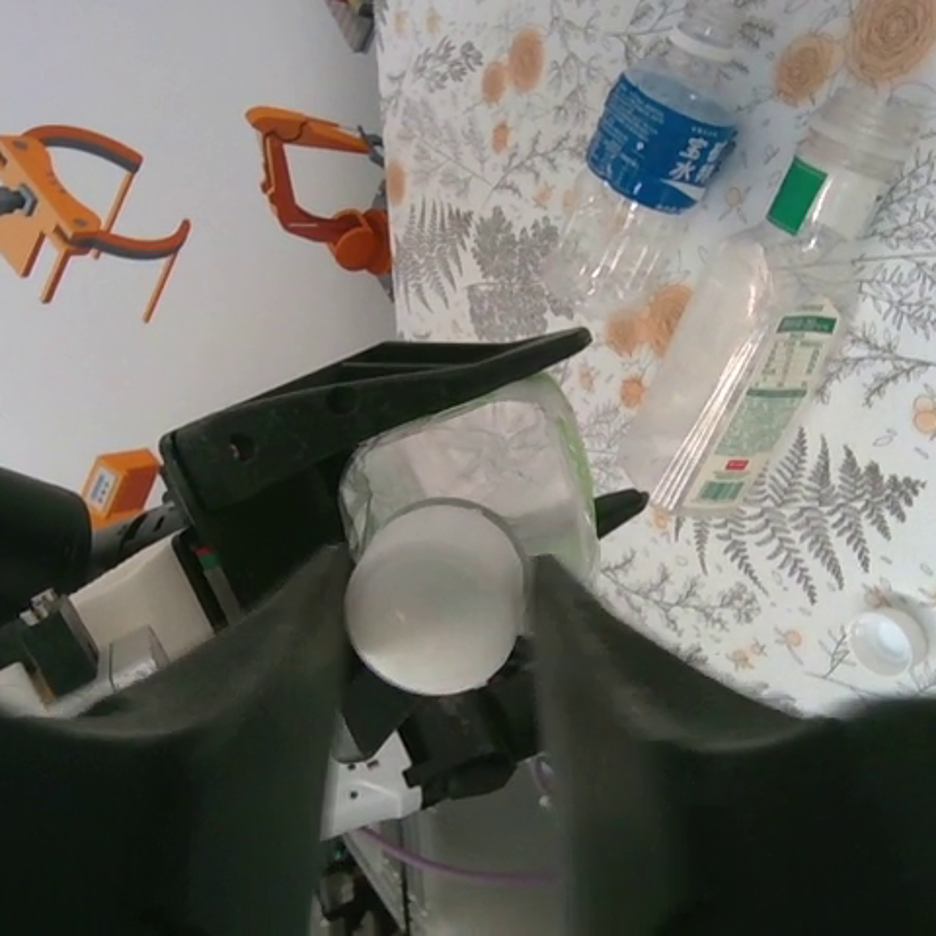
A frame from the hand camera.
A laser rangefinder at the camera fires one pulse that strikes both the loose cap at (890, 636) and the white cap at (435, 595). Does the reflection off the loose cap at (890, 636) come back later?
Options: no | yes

yes

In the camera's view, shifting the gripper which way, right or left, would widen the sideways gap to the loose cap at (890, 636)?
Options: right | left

left

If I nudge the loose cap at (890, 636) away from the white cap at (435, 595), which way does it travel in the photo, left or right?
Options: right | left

right

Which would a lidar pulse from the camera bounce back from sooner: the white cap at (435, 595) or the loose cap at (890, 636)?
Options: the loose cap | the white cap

the white cap

